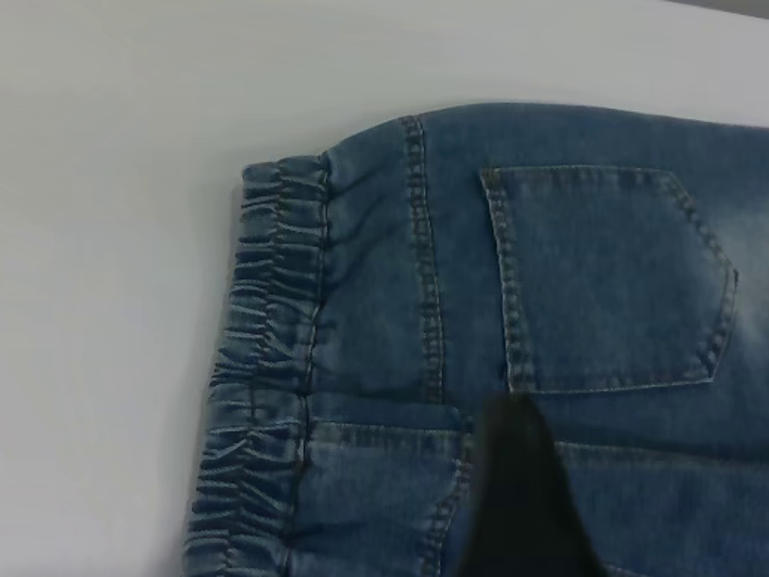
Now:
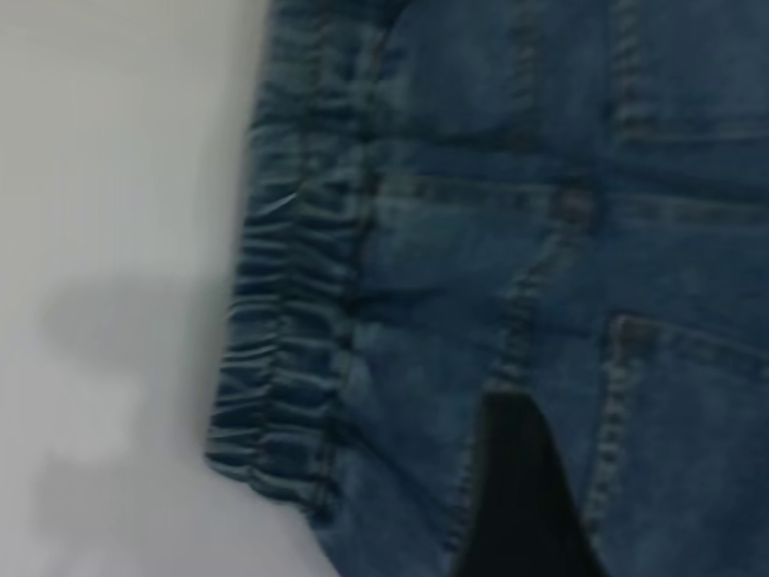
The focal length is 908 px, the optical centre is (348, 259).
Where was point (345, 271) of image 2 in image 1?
[284, 507]
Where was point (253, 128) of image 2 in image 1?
[211, 386]
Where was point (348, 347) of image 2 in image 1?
[286, 576]
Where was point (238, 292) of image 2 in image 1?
[193, 528]
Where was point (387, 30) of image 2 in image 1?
[321, 306]
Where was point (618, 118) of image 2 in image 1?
[508, 375]
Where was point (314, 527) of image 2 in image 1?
out of view
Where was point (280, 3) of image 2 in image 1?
[236, 287]
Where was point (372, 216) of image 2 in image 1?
[307, 458]
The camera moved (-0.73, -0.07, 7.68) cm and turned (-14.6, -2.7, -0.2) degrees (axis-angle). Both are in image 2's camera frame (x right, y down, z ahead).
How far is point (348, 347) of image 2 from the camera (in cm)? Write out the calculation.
Same point in image 1: (286, 576)
Lens distortion: small
With the camera's turn undone = (286, 576) rotated by (14.6, 2.7, 0.2) degrees = (331, 332)
Disparity in x = 331 - 348 = -17 px
Pixels from centre = 331 - 348 = -17 px
Depth = (focal length * move right - pixels from centre * move ahead) / disparity = (908 * (-0.73) - (-17) * 7.68) / (-17) = (-662.84 - (-130.56)) / (-17) = -532.28 / (-17) = 31.3 cm
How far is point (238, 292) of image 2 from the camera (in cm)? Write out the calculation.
Same point in image 1: (193, 528)
Lens distortion: small
With the camera's turn undone = (193, 528) rotated by (14.6, 2.7, 0.2) degrees = (242, 288)
Disparity in x = 242 - 238 = 4 px, too small to triangulate
Depth by eye ≈ 31.5 cm
